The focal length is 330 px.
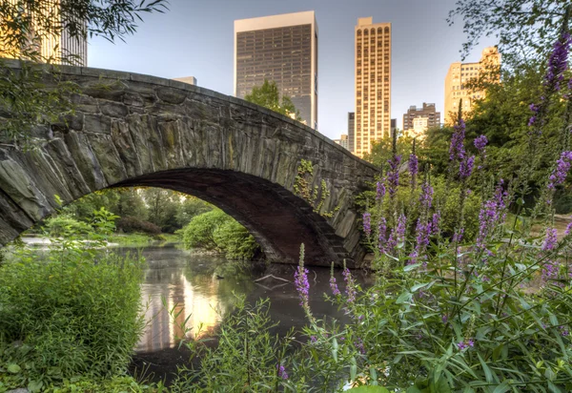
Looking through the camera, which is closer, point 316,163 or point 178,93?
point 178,93

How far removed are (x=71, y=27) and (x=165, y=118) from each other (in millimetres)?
1542

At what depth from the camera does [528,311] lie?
1.04 metres

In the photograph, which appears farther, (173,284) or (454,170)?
(173,284)

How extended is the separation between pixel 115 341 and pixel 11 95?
1.76 metres

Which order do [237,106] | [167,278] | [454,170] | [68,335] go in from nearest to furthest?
[454,170] < [68,335] < [237,106] < [167,278]

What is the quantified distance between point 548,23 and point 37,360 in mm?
8392

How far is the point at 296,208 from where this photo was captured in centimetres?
702

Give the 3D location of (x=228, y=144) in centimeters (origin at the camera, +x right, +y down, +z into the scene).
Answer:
(-83, -75, 482)

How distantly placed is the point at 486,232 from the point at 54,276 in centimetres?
279

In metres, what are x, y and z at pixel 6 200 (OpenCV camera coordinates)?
(-2.37, 0.04, 2.83)

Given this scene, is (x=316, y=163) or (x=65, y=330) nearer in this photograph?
(x=65, y=330)

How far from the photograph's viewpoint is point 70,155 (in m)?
3.24

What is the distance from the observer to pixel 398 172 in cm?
178

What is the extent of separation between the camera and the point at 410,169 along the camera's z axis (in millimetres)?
1820

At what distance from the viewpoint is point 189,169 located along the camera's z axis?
456cm

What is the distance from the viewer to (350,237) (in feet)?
25.5

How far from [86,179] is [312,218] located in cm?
475

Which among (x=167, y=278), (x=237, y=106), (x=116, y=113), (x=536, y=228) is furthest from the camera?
(x=167, y=278)

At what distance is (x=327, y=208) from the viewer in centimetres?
702

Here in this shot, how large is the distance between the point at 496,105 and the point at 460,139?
11446 millimetres

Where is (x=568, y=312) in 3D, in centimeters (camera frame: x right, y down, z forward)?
(97, 40, 115)

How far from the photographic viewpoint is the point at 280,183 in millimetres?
5785
